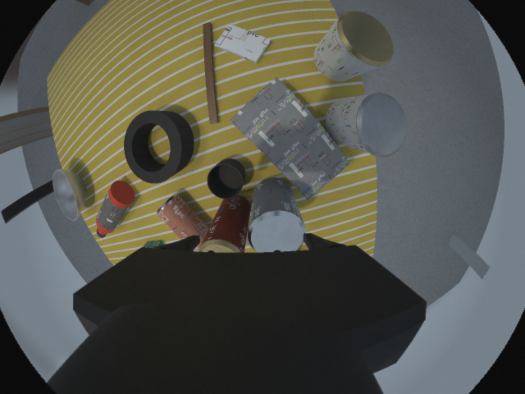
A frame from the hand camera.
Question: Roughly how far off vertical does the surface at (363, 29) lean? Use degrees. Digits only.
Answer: 90

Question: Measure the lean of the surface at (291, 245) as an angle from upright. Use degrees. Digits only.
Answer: 90

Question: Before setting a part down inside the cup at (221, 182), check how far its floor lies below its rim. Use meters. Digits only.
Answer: 0.033

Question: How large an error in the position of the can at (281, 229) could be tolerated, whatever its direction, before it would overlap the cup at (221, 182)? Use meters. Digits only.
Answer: 0.021

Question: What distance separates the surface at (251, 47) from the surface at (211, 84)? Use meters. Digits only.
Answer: 0.084

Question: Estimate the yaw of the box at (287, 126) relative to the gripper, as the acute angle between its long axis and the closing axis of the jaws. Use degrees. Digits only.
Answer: 47

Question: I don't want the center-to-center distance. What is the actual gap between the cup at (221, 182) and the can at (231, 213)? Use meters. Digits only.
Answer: 0.008

